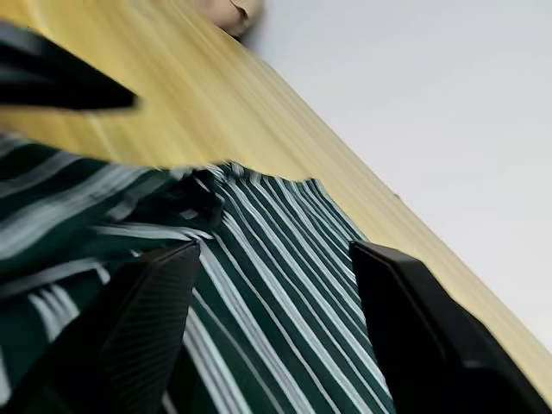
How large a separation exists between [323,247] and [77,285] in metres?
0.220

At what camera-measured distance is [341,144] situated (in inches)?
27.55

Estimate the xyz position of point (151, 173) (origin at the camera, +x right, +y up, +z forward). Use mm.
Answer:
(-84, 32, 178)

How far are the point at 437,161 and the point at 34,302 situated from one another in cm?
73.4

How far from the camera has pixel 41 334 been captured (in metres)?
0.094

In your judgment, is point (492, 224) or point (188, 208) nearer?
point (188, 208)

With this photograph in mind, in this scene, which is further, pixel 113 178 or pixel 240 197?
pixel 240 197

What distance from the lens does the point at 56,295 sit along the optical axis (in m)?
0.104

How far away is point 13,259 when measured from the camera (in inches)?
3.97

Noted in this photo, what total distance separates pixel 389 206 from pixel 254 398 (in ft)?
1.644

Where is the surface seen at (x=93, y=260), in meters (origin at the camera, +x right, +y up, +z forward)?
(-0.084, -0.018, 0.122)

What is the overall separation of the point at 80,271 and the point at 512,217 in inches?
28.85

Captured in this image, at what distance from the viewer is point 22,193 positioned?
0.390 feet

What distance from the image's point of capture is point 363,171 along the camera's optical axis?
64.3cm

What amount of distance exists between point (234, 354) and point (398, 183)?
0.656 m

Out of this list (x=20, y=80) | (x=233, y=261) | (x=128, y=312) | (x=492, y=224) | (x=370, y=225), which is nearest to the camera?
(x=128, y=312)

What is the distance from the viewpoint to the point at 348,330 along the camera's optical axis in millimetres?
212

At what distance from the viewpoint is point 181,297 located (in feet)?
0.288

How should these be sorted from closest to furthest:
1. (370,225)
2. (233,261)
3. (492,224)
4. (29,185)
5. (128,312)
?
(128,312) < (29,185) < (233,261) < (370,225) < (492,224)

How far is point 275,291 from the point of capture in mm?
191

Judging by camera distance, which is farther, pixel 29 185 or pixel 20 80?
pixel 29 185

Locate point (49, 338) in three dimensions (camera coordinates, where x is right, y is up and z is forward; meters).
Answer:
(-0.082, -0.043, 0.094)

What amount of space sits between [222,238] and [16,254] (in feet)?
0.361
